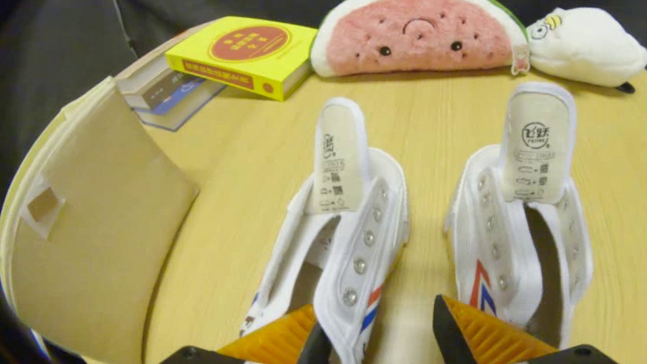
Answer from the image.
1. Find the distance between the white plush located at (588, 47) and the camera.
0.188 m
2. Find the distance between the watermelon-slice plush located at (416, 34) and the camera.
0.282 m
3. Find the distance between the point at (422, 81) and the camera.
0.331 m
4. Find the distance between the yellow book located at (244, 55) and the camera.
0.391 m
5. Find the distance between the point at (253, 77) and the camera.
0.373 m
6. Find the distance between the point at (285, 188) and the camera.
0.268 m
